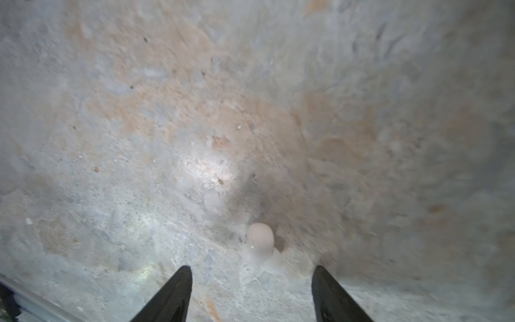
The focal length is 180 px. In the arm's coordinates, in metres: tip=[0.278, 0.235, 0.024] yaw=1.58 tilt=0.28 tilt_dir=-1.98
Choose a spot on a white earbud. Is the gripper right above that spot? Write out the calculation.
White earbud: pixel (259, 236)
Where the gripper would land: (255, 257)
Gap right in the image ≈ 0.002 m
Gap up in the image ≈ 0.016 m
Image right, in the arm's axes = (cos(yaw), sin(yaw)) = (cos(1.58), sin(1.58)) = (-0.009, 1.000)
Image up, in the arm's axes = (-sin(yaw), cos(yaw)) = (-1.000, -0.009)
Move = gap right * image right + gap up * image up = 0.002 * (-0.009, 1.000) + 0.016 * (-1.000, -0.009) = (-0.016, 0.002) m
Target = tip + move = (0.278, 0.235) + (-0.016, 0.002) = (0.262, 0.237) m
Distance to move = sqrt((-0.016)^2 + 0.002^2) = 0.016 m
Lined up (within 0.02 m)? 0.016 < 0.02, so yes
